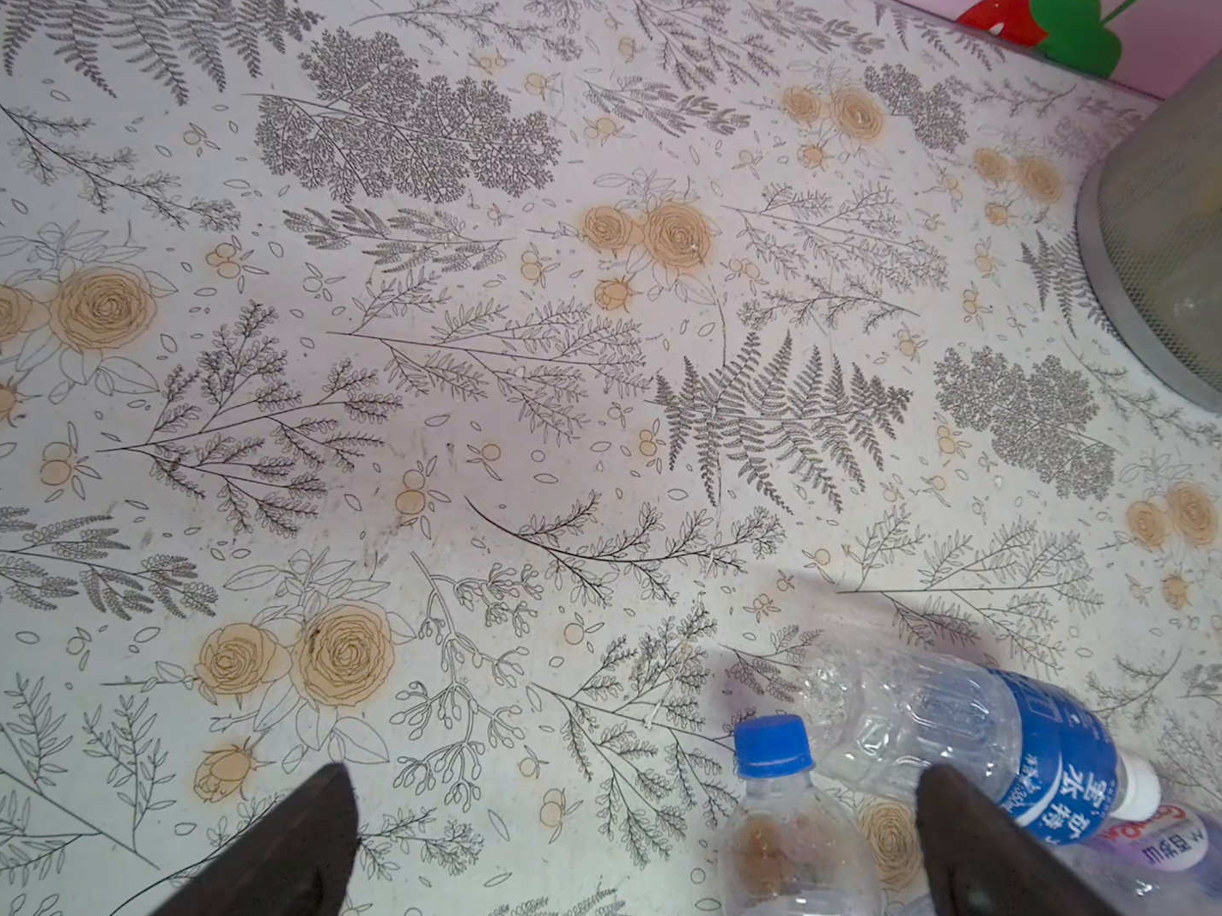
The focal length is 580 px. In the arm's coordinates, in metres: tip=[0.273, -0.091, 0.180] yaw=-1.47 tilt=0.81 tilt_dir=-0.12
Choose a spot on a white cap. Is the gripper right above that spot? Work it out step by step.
White cap: at (1141, 791)
Spot straight below the gripper: (555, 711)
Gap right in the picture ≈ 0.254 m
Gap up in the picture ≈ -0.031 m
Picture right, in the arm's axes = (cos(yaw), sin(yaw)) = (cos(-1.47), sin(-1.47)) = (0.101, -0.995)
Picture up, in the arm's axes = (-sin(yaw), cos(yaw)) = (0.995, 0.101)
Move = gap right · picture right + gap up · picture up = 0.254 · (0.101, -0.995) + (-0.031) · (0.995, 0.101) = (-0.005, -0.256) m
New position = tip + move = (0.273, -0.091) + (-0.005, -0.256) = (0.268, -0.347) m
Distance to move = √((-0.005)² + (-0.256)²) = 0.256 m
Lined up (within 0.02 m)? 0.256 ≥ 0.02, so no
